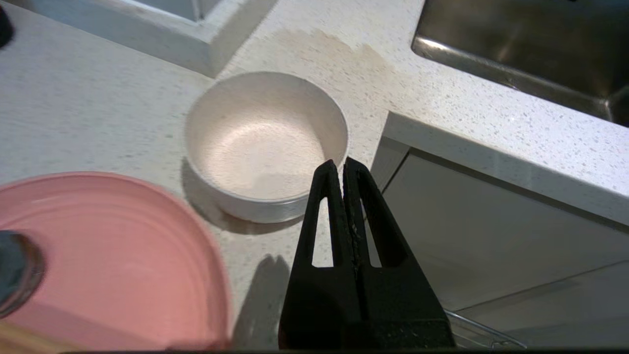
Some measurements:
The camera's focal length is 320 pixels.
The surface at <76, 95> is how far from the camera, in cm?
Approximately 30.7 centimeters.

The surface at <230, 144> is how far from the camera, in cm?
Approximately 28.7 centimeters.

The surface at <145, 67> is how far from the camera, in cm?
Approximately 33.1 centimeters.

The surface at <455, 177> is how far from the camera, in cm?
Approximately 40.3 centimeters.

